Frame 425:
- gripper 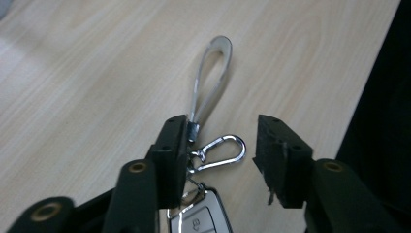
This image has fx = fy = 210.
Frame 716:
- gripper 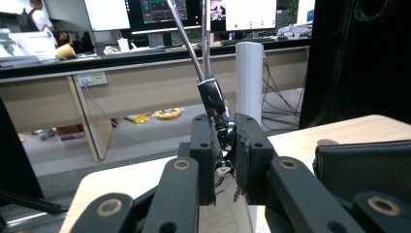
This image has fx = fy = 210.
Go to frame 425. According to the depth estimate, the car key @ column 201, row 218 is 0.126m from the camera.
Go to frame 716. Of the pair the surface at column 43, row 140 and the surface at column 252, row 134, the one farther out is the surface at column 43, row 140.
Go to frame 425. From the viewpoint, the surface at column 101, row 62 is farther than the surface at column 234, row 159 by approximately 0.025m.
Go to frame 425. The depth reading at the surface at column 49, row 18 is 0.186m.
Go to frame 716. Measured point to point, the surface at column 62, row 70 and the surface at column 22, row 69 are 0.180m apart.
